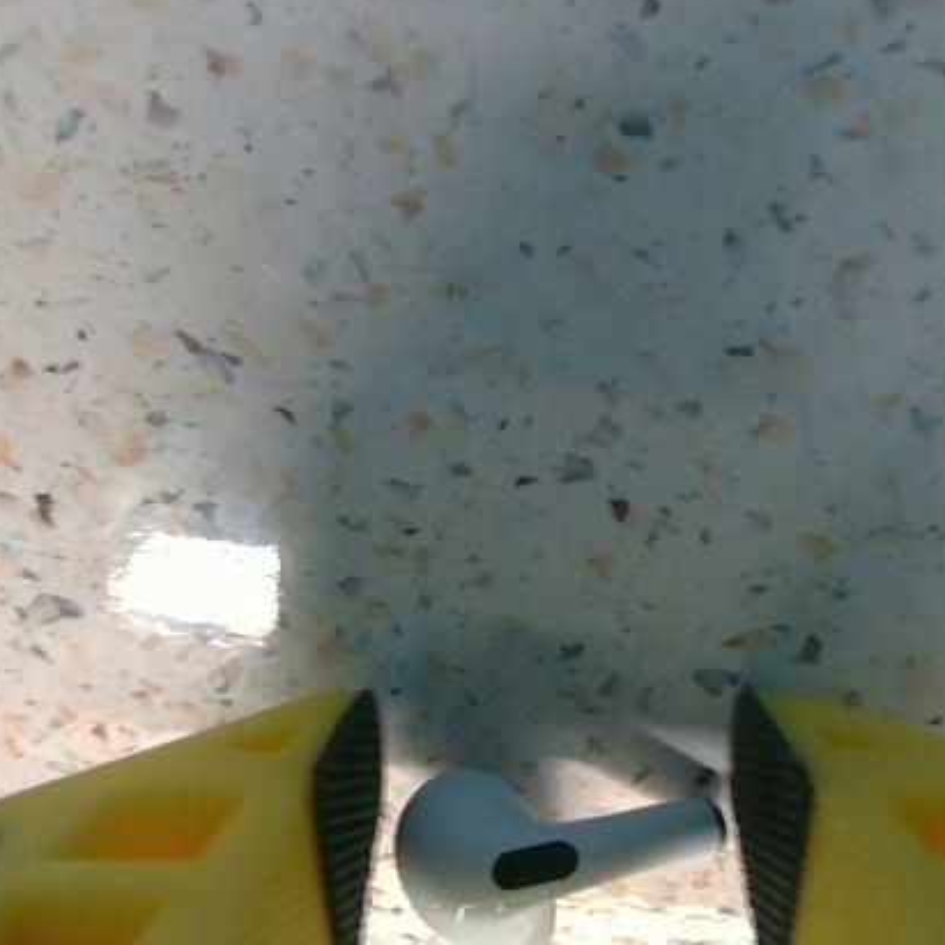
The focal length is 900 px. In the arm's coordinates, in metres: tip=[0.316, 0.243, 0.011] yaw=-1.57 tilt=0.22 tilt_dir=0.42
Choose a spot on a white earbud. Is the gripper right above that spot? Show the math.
White earbud: at (493, 854)
Spot straight below the gripper: (554, 736)
Offset right in the picture ~ -0.005 m
Offset up in the picture ~ -0.004 m
Picture right, in the arm's axes = (cos(yaw), sin(yaw)) = (cos(-1.57), sin(-1.57)) = (0.001, -1.000)
Picture up, in the arm's axes = (-sin(yaw), cos(yaw)) = (1.000, 0.001)
Move = offset right * picture right + offset up * picture up = -0.005 * (0.001, -1.000) + (-0.004) * (1.000, 0.001) = (-0.004, 0.005) m
New position = tip + move = (0.316, 0.243) + (-0.004, 0.005) = (0.312, 0.248) m
Distance to move = sqrt((-0.004)**2 + 0.005**2) = 0.006 m
Lined up (within 0.02 m)? 0.006 < 0.02, so yes
